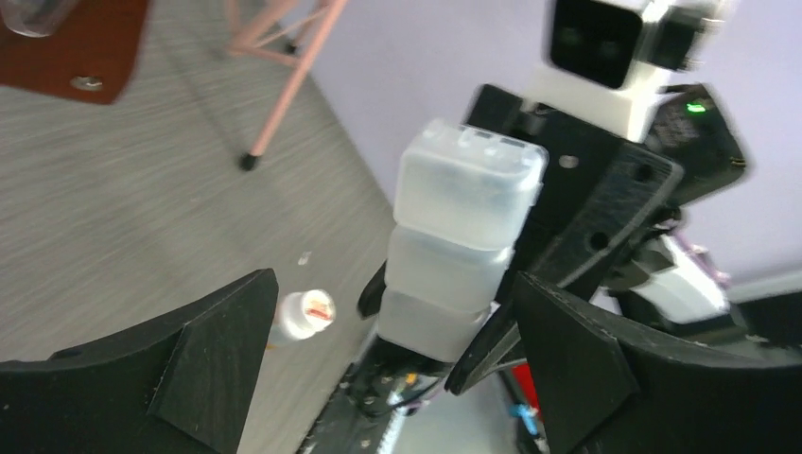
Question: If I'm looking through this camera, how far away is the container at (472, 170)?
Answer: about 11.0 cm

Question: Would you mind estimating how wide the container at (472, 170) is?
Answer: about 3.9 cm

